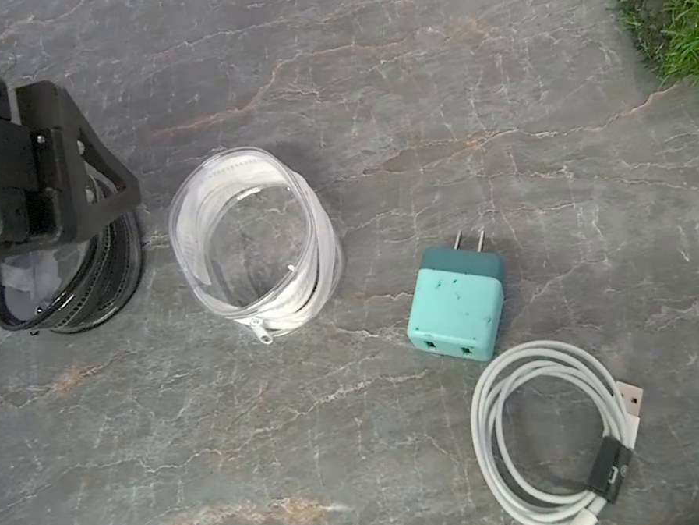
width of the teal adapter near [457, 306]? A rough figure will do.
The teal adapter near [457, 306]: about 0.04 m.
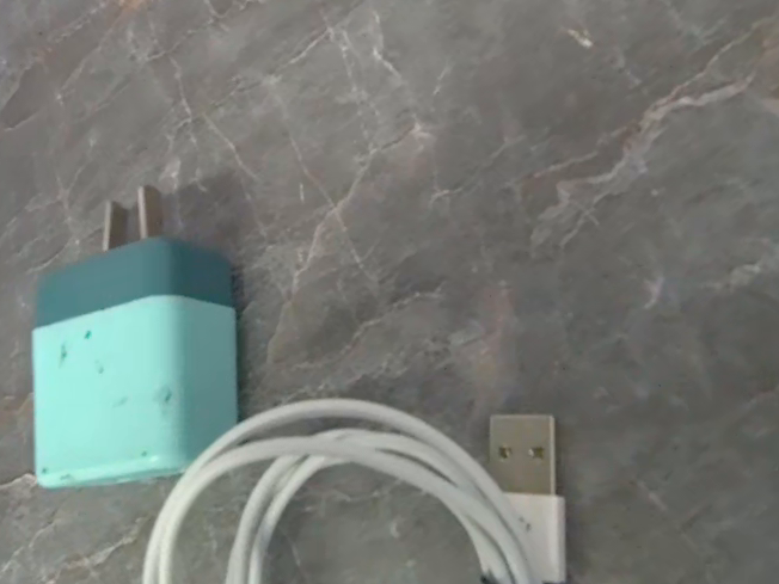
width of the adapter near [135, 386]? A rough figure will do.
The adapter near [135, 386]: about 0.05 m.
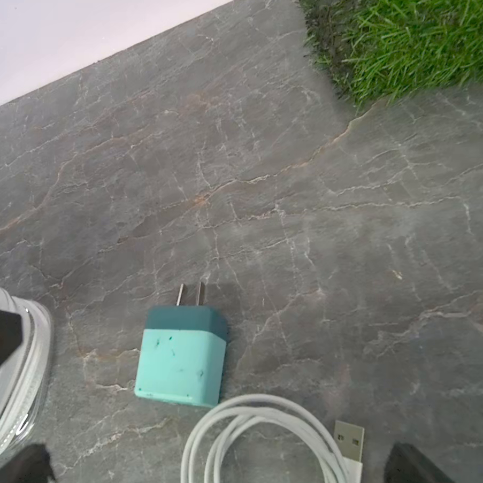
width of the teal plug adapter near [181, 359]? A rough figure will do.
The teal plug adapter near [181, 359]: about 0.04 m.
